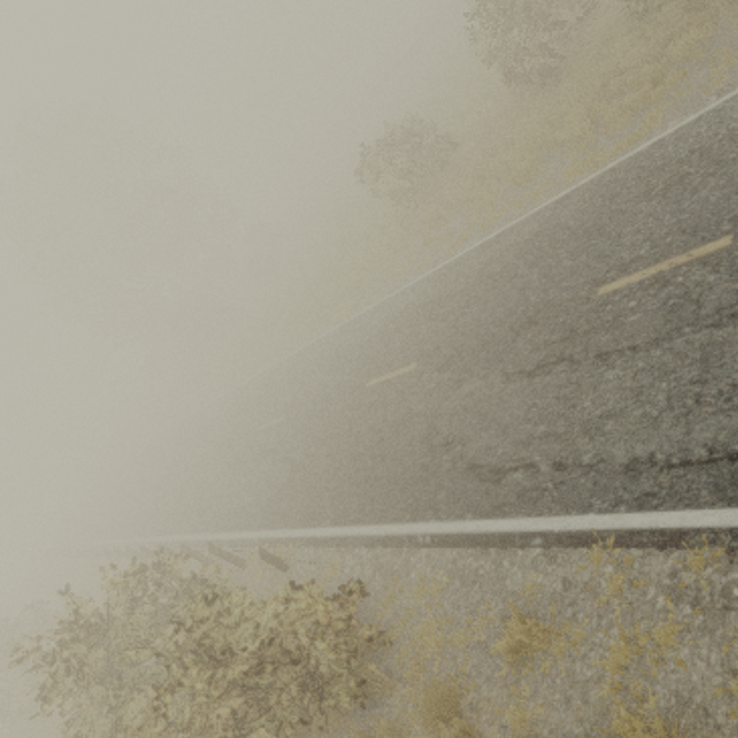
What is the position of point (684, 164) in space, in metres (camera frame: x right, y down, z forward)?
(5.00, -3.25, 9.54)

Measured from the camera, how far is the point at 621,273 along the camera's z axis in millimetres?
9329

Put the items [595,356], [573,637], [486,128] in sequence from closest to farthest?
1. [573,637]
2. [595,356]
3. [486,128]

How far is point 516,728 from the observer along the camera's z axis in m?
7.06

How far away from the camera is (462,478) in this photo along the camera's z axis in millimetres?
10213

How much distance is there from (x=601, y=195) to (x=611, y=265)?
2.36 meters

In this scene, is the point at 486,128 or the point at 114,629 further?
the point at 486,128

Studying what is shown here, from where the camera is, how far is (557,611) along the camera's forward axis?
749cm

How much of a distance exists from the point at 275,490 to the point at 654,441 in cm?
1171

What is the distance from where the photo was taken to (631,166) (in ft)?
36.1

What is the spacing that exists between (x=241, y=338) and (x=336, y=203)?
9904 millimetres

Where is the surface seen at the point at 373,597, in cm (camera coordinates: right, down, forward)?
(11, 357, 1098)

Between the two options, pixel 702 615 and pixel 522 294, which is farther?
pixel 522 294

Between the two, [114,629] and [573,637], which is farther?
[114,629]

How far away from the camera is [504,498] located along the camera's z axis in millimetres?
9075

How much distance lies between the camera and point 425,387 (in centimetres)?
1300

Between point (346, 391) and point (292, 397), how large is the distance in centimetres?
453

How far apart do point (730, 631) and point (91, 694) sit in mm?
10054

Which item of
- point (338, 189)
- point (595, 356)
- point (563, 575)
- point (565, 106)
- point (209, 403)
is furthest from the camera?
point (338, 189)

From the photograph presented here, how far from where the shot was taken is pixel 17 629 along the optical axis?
967 inches

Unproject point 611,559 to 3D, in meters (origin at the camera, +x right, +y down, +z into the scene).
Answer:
(2.60, 1.98, 7.01)
